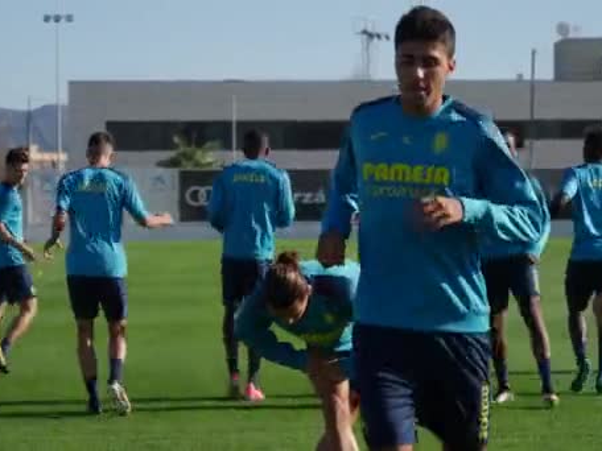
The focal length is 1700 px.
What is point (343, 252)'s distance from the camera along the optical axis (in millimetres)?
6724

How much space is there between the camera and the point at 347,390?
850cm

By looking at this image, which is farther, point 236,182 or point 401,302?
point 236,182

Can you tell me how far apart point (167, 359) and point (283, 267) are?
9698 mm

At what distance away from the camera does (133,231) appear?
5730 cm

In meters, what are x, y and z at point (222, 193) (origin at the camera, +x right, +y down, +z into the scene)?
(-0.65, -0.27, 14.20)

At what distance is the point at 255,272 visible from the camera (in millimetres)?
14247

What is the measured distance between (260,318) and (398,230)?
186 centimetres

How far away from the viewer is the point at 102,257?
13147 millimetres

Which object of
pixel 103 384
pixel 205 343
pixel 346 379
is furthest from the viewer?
pixel 205 343

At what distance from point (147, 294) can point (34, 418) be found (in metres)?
15.6

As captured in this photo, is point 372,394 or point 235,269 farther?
point 235,269

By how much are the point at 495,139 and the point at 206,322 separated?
16313 millimetres

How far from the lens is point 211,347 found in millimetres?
18902

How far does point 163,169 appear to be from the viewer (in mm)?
52578

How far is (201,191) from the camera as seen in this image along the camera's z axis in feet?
171

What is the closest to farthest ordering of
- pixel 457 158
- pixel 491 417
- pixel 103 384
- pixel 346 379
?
1. pixel 457 158
2. pixel 346 379
3. pixel 491 417
4. pixel 103 384

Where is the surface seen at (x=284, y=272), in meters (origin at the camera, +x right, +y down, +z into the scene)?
(-0.08, 0.22, 7.94)

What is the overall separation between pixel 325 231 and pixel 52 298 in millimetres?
21307

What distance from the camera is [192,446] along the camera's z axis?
445 inches

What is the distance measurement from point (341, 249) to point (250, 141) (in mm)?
7532

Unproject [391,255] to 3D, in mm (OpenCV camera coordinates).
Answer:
(347, 114, 6521)
